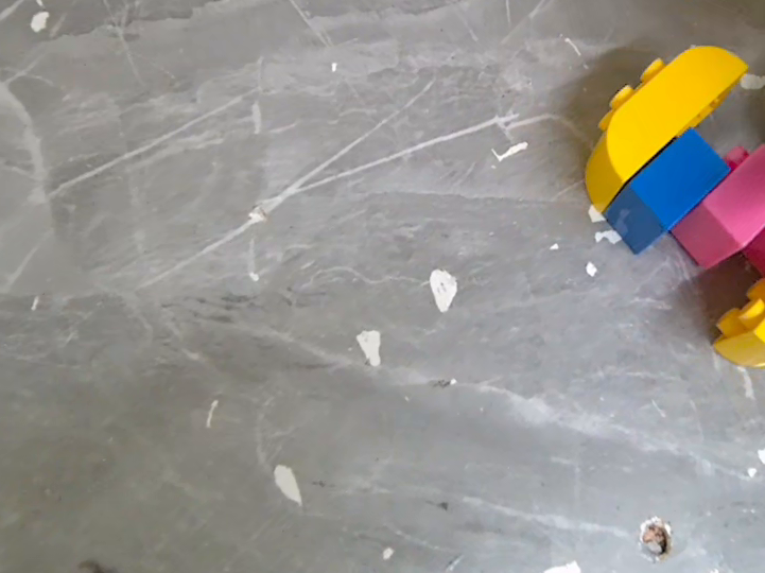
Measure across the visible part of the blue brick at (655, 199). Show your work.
Physical size ≈ 4.1 cm
Edges: (618, 233), (711, 148)
Size in pixels = √((711 - 618)² + (233 - 148)²) = 126 px
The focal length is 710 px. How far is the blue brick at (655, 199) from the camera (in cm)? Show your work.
Depth = focal length · physical size / size in pixels = 710 · 4.1 / 126 = 23.1 cm
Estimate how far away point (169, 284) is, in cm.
21.3
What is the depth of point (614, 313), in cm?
24.7
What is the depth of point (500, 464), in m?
0.217
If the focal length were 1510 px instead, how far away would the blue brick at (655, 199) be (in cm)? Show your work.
Depth = focal length · physical size / size in pixels = 1510 · 4.1 / 126 = 49.1 cm
